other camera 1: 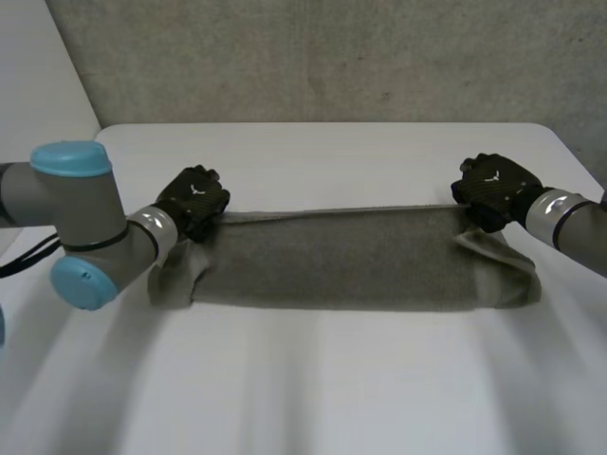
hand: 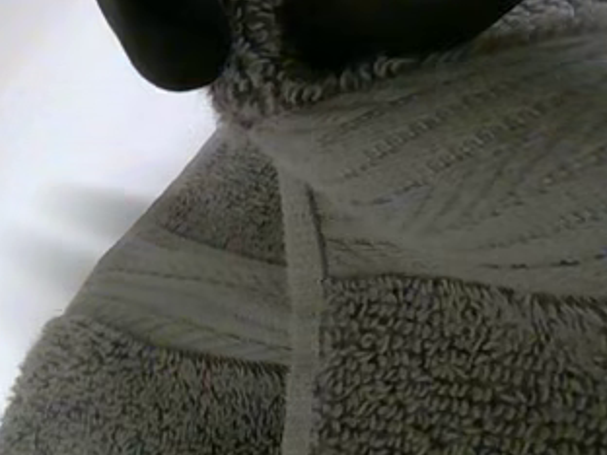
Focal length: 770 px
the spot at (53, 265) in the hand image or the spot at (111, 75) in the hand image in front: the spot at (53, 265) in the hand image
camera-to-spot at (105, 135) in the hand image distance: 32 centimeters
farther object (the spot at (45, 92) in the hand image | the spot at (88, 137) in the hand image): the spot at (45, 92) in the hand image
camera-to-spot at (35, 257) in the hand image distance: 30 centimeters
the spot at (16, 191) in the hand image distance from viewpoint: 33 centimeters
